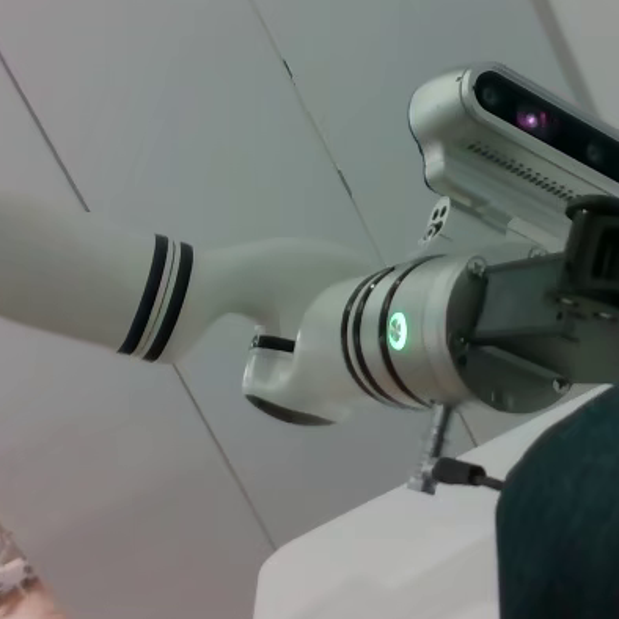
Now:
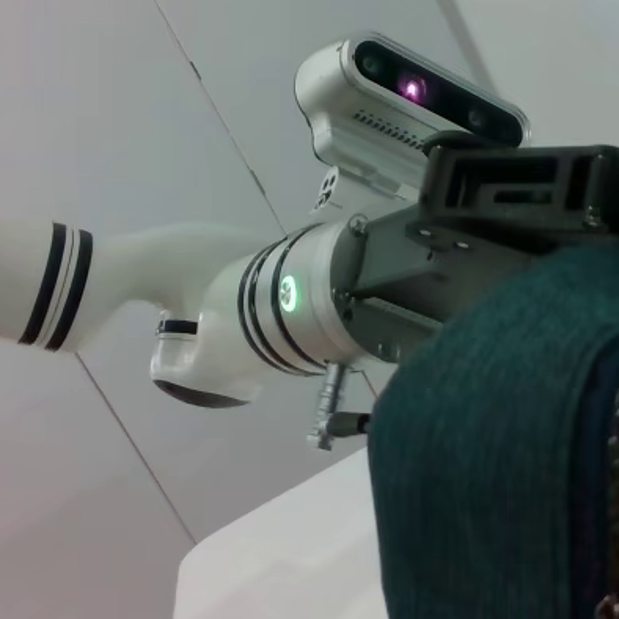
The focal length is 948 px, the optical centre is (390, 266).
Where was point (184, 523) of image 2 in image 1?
[260, 518]
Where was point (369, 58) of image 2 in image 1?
[489, 89]
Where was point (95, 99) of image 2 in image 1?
[189, 97]
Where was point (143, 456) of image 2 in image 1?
[223, 449]
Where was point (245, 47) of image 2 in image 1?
[338, 48]
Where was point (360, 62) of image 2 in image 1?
[480, 92]
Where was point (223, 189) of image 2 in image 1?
[311, 188]
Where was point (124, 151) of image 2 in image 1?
[216, 148]
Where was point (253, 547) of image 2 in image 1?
[337, 558]
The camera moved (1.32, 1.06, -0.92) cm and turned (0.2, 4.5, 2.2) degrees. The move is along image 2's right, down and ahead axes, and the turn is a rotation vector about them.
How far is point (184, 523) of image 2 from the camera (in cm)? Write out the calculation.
In image 1: (260, 518)
Lens distortion: small
Without the rotation = (260, 518) rotated by (-0.2, -4.5, -2.2) degrees = (193, 531)
Parallax in x = 193 - 184 = 9 px, too small to triangulate
Estimated depth ≈ 142.1 cm
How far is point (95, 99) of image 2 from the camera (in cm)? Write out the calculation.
In image 1: (189, 97)
Lens distortion: small
Without the rotation = (189, 97) rotated by (-0.2, -4.5, -2.2) degrees = (103, 106)
Parallax in x = 103 - 95 = 8 px, too small to triangulate
Estimated depth ≈ 128.3 cm
